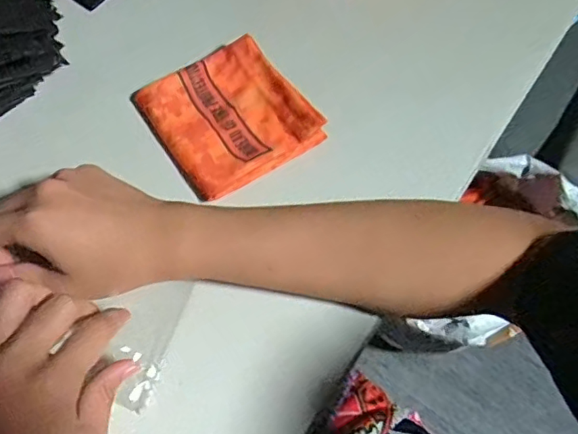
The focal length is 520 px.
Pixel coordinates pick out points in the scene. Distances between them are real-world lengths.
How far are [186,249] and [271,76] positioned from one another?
19.3 cm

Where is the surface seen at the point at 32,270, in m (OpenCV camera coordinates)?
(-0.178, 0.037, 0.335)

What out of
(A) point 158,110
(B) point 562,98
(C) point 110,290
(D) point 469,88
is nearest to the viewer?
(C) point 110,290

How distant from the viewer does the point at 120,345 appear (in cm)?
34.2

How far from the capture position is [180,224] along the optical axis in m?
0.34

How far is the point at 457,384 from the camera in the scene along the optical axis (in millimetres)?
1198

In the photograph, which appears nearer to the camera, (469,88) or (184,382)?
(184,382)

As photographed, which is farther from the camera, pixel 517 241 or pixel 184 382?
pixel 517 241

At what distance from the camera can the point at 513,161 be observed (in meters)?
0.88

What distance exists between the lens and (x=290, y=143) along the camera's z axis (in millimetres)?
433

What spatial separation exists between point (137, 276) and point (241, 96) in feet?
0.66

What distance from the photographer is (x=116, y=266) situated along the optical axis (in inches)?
12.55

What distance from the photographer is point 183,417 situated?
33.7 centimetres

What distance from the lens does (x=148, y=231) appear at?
0.33 metres

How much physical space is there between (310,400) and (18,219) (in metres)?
0.23

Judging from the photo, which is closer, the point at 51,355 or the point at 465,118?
the point at 51,355

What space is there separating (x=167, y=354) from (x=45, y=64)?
0.817ft

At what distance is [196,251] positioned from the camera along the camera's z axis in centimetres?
34.0

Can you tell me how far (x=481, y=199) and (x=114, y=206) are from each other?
0.76 metres

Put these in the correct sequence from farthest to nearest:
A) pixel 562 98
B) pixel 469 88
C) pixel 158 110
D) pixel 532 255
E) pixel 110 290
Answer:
pixel 562 98, pixel 469 88, pixel 158 110, pixel 532 255, pixel 110 290

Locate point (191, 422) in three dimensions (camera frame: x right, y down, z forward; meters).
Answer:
(-0.065, 0.135, 0.337)

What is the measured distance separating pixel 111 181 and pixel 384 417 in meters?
0.36

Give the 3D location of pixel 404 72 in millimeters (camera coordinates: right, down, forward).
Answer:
(138, -183, 709)
